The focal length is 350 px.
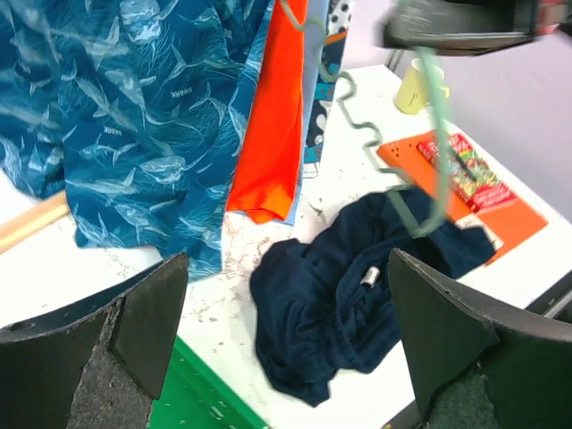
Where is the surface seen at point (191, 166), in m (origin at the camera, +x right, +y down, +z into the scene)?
(-0.138, -0.069, 0.487)

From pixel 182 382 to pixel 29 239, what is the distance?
298 mm

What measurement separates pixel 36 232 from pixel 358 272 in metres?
0.459

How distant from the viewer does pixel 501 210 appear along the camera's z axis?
70.3cm

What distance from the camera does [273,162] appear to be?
524 mm

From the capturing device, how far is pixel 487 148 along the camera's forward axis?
894mm

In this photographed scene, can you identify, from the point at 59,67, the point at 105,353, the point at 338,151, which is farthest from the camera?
the point at 338,151

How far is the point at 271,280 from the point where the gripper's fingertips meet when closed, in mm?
313

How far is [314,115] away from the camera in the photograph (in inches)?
23.76

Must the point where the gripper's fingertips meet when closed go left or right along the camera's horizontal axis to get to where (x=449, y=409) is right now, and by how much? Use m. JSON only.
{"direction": "right", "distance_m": 0.044}

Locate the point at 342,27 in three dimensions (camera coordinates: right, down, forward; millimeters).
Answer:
(74, -272, 500)

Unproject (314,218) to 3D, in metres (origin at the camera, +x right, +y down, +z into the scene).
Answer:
(0.040, 0.004, 0.610)

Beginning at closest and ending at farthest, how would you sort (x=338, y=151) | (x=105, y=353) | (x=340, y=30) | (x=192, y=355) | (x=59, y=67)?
(x=105, y=353)
(x=192, y=355)
(x=59, y=67)
(x=340, y=30)
(x=338, y=151)

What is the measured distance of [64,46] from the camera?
1.367ft

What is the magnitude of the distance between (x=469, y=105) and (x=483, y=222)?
38.6 cm

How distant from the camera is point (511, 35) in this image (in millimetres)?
200

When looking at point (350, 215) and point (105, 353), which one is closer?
point (105, 353)

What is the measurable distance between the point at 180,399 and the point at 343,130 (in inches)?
24.04

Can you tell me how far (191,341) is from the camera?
17.47 inches

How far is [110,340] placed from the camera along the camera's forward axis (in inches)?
3.40

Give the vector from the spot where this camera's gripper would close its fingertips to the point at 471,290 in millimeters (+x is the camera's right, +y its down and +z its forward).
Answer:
(54, 3, -48)

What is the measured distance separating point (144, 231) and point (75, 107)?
191 mm

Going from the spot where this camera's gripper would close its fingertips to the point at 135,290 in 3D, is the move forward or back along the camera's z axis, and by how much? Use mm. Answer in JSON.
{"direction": "back", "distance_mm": 48}

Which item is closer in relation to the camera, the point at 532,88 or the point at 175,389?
the point at 175,389

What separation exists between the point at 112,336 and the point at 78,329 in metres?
0.015

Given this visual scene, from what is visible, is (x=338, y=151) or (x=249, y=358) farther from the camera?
(x=338, y=151)

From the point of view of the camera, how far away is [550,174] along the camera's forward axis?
794 mm
